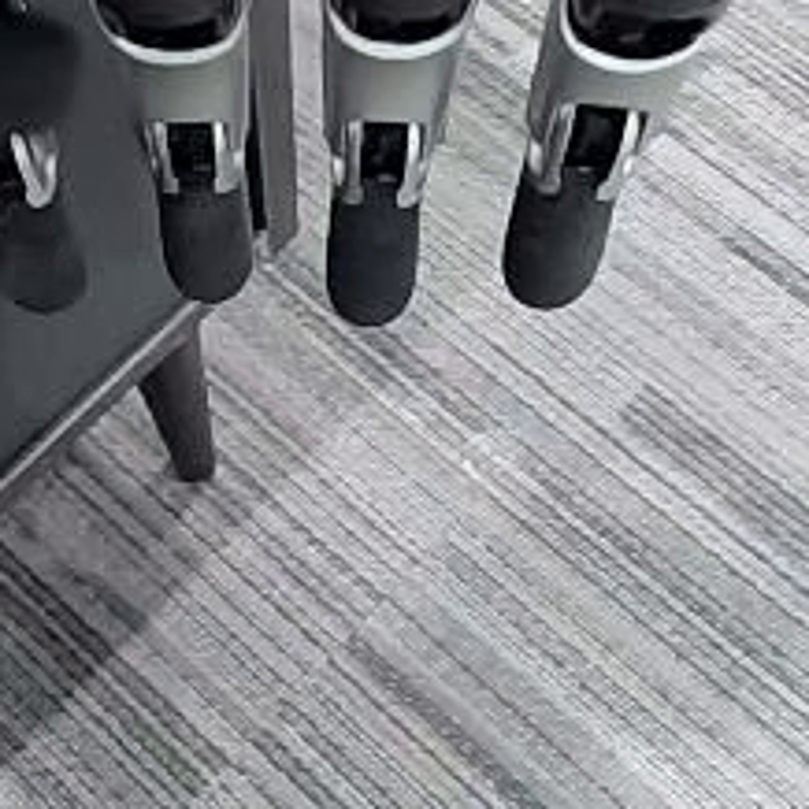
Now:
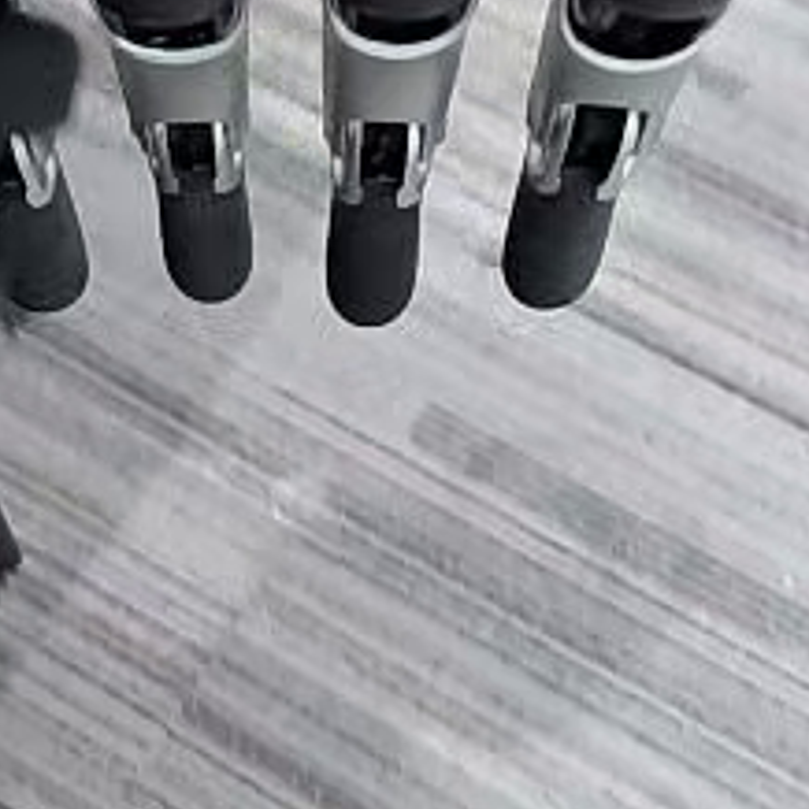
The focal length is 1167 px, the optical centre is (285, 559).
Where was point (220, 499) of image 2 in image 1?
[415, 443]
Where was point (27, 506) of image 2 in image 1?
[230, 419]
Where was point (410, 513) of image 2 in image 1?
[607, 491]
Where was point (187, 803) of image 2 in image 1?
[337, 731]
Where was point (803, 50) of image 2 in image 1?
out of view
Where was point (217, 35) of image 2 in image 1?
on the gripper
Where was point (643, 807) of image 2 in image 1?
out of view
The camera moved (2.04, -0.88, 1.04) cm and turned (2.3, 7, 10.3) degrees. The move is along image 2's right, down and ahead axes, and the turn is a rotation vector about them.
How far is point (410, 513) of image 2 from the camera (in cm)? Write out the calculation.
In image 1: (607, 491)
Lens distortion: small
With the camera's turn undone = (607, 491) rotated by (-2.3, -7, -10.3) degrees = (445, 496)
Parallax in x = 445 − 410 = 35 px
Pixels from centre = 445 − 285 = 160 px
Depth = (focal length × move right − pixels from centre × move ahead) ÷ parallax = (1167 × 2.04 − 160 × 1.04) ÷ 35 = (2380.68 − 166.4) ÷ 35 = 2214.28 ÷ 35 = 63.3 cm
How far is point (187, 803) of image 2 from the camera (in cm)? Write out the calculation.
In image 1: (337, 731)
Lens distortion: small
With the camera's turn undone = (337, 731) rotated by (-2.3, -7, -10.3) degrees = (229, 780)
Parallax in x = 229 − 187 = 42 px
Pixels from centre = 229 − 285 = -56 px
Depth = (focal length × move right − pixels from centre × move ahead) ÷ parallax = (1167 × 2.04 − (-56) × 1.04) ÷ 42 = (2380.68 − (-58.24)) ÷ 42 = 2438.92 ÷ 42 = 58.1 cm
